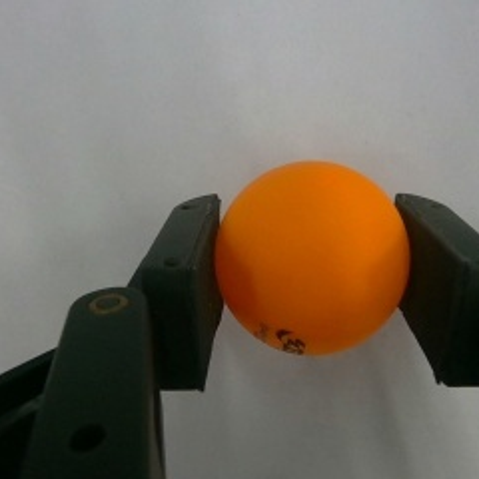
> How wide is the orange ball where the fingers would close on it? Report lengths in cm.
It measures about 4.0 centimetres.
